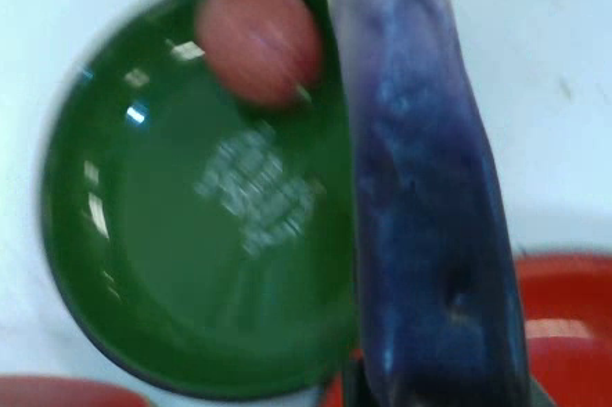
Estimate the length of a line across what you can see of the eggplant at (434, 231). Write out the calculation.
True size: about 2.8 cm
Endpoints: (356, 239), (505, 224)
Apparent size = sqrt((505 - 356)^2 + (239 - 224)^2) = 150 px
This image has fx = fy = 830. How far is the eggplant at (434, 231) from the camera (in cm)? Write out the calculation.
Distance = focal length * true size / apparent size = 830 * 2.8 / 150 = 15.5 cm
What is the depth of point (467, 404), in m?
0.145
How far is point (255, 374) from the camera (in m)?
0.419
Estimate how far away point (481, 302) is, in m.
0.149
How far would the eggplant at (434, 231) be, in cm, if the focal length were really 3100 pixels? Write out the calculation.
Distance = focal length * true size / apparent size = 3100 * 2.8 / 150 = 57.9 cm
